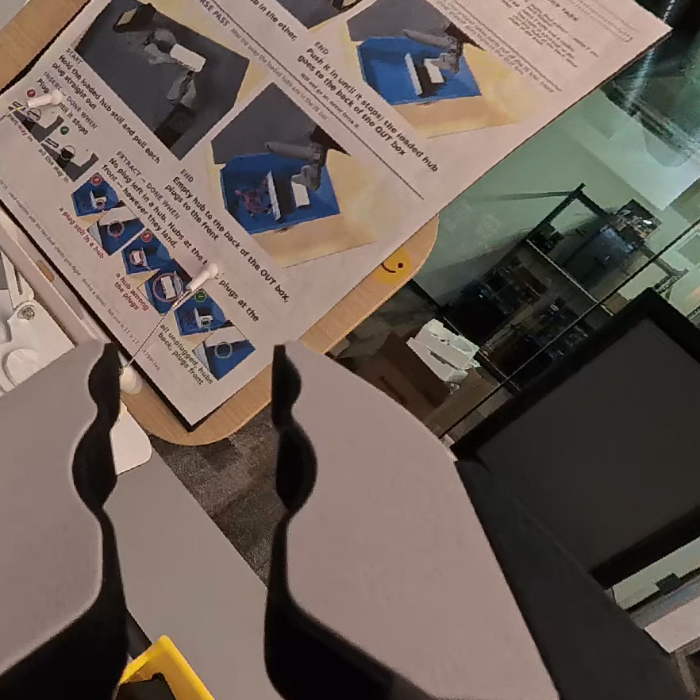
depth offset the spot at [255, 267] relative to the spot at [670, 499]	-384mm.
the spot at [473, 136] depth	432mm.
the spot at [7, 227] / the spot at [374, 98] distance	256mm.
